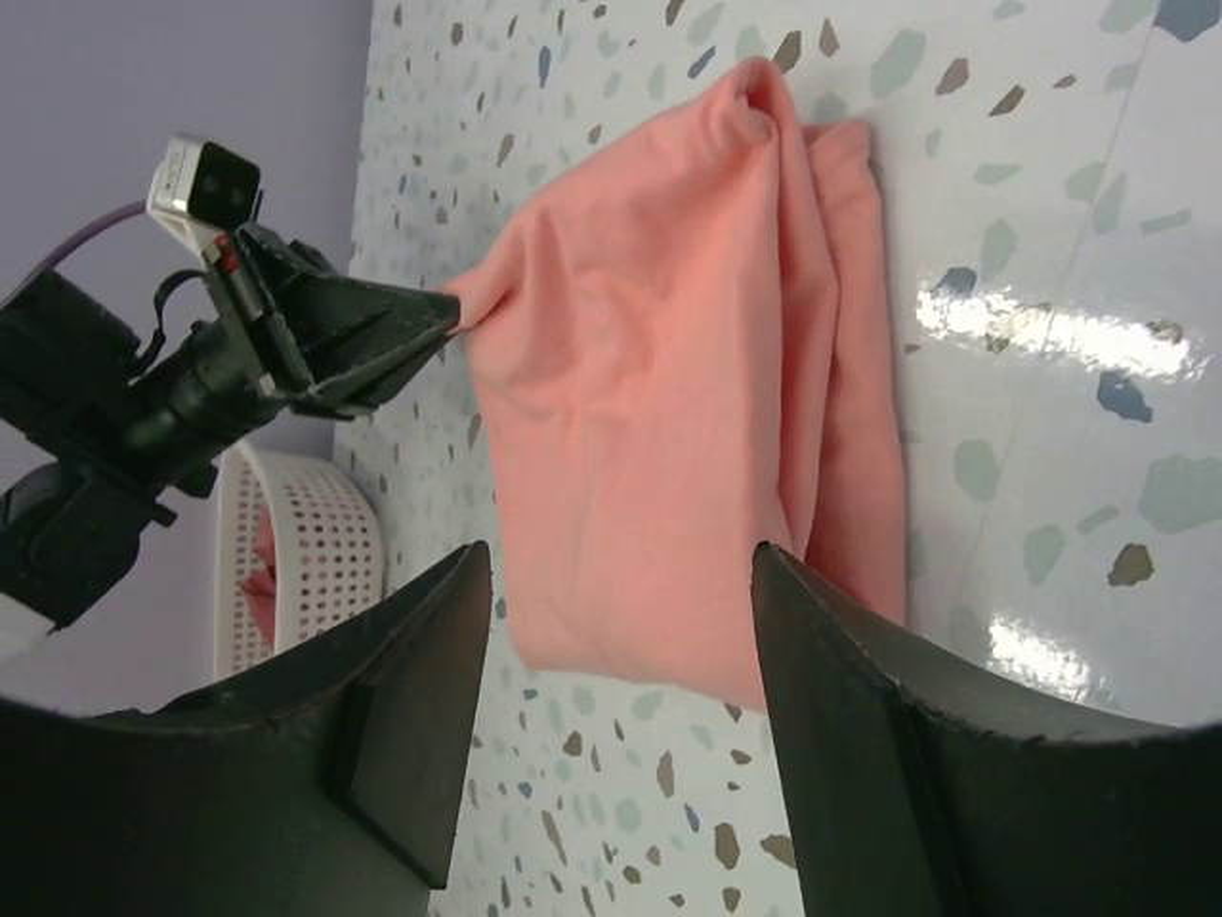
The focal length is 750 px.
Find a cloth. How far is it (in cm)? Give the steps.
Position in the image: (676, 329)
Edge pixels: (644, 125), (741, 703)
Size in pixels = sqrt((741 - 644)^2 + (703 - 125)^2) = 586 px
Real size: about 19.4 cm
Distance = focal length * real size / size in pixels = 750 * 19.4 / 586 = 24.8 cm
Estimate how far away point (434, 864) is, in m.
0.105
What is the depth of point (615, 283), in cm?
28.8
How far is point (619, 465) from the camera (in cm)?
29.0
